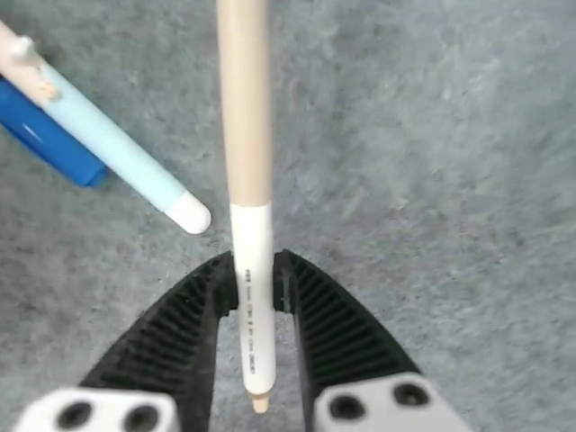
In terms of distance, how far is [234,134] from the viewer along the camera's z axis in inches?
4.08

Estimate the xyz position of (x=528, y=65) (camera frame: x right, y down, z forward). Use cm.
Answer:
(8.0, -4.7, 13.3)

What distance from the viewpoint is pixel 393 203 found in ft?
0.489

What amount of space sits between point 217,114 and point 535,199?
0.387 ft

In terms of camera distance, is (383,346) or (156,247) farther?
(156,247)

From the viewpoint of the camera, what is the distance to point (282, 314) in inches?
6.57

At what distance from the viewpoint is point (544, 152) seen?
143 millimetres

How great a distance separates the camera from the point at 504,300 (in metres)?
0.165

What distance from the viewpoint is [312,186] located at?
5.74 inches

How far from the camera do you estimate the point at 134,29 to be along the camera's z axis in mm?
127

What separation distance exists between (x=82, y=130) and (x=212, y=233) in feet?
0.180

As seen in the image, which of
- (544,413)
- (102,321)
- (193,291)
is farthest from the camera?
(544,413)

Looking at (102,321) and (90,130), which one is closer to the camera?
(90,130)

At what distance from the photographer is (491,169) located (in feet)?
0.476

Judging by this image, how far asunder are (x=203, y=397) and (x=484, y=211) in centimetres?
11.7

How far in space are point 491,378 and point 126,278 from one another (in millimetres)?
160

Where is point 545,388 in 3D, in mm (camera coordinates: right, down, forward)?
(117, 79, 182)
